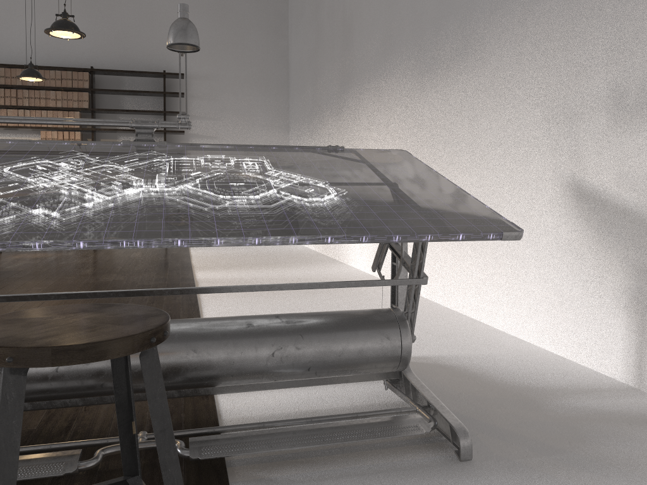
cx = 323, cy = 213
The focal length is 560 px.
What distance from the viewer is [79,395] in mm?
1492

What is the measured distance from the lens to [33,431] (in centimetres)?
171

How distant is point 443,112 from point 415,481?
2.62 metres

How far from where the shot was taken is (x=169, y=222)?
140 cm

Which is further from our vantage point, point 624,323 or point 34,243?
point 624,323

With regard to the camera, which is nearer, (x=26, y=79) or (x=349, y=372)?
(x=349, y=372)

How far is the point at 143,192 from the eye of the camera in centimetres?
159

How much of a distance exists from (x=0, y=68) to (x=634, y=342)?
802 centimetres

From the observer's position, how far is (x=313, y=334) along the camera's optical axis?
1630 millimetres

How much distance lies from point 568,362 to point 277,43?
7.22 meters

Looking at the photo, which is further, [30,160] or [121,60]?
[121,60]

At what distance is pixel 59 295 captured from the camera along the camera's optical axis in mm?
1445

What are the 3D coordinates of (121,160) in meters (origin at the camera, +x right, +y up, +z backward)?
(-0.68, 0.18, -1.88)

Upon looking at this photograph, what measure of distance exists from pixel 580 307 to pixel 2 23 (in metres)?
8.19

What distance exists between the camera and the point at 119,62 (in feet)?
26.4

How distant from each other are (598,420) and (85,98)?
7.59m

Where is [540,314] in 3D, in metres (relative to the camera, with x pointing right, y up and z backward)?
(1.03, -0.48, -2.66)

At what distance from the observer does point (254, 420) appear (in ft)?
5.91

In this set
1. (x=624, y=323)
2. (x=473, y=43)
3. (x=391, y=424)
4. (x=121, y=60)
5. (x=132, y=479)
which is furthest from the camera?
(x=121, y=60)

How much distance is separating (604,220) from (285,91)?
6.92 metres

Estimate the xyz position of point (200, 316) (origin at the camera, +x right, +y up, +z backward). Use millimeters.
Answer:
(-723, -609, -3293)

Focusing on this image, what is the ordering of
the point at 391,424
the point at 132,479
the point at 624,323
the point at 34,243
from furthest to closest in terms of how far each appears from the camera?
the point at 624,323 > the point at 391,424 > the point at 34,243 > the point at 132,479

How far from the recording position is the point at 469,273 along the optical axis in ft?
10.9
